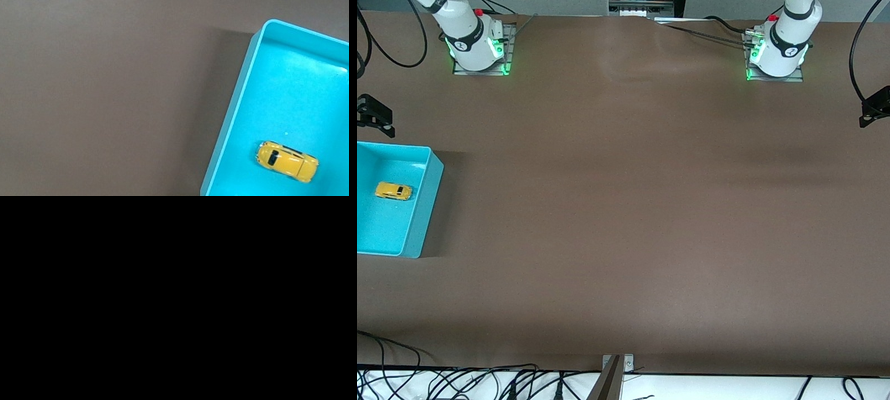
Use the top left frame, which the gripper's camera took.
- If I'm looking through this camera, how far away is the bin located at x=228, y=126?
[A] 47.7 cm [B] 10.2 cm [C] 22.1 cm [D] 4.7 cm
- [A] 47.7 cm
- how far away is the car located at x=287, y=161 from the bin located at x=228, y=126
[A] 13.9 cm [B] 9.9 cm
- [A] 13.9 cm
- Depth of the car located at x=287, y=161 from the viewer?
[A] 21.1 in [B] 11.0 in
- [A] 21.1 in
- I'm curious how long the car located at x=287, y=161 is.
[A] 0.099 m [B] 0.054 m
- [A] 0.099 m
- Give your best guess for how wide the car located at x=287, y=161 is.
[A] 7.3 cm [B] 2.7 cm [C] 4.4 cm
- [C] 4.4 cm
